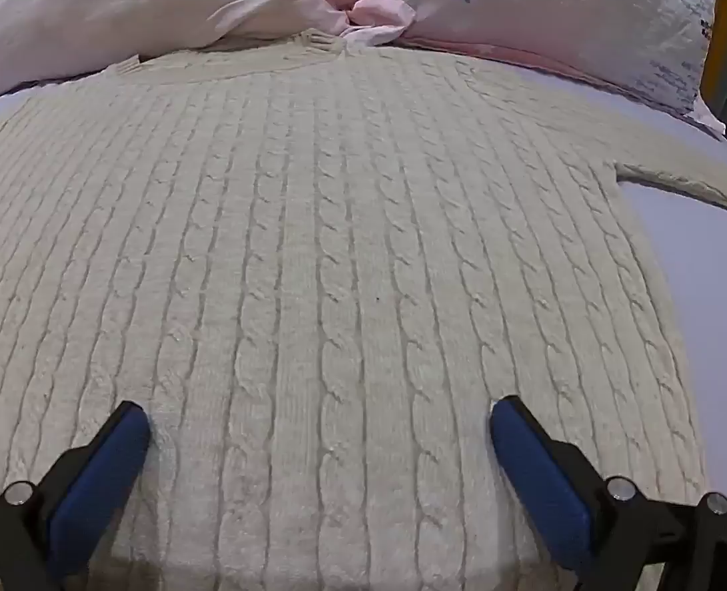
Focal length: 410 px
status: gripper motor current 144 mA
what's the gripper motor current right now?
the gripper motor current is 144 mA.
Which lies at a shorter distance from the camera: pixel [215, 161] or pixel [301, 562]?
Pixel [301, 562], by the look of it.
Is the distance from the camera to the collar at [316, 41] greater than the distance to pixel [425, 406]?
Yep.
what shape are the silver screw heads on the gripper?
round
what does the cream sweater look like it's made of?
knitted yarn
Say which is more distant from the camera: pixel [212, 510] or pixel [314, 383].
Pixel [314, 383] is the more distant one.
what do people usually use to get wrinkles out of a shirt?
an iron
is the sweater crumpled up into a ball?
no, it's spread out
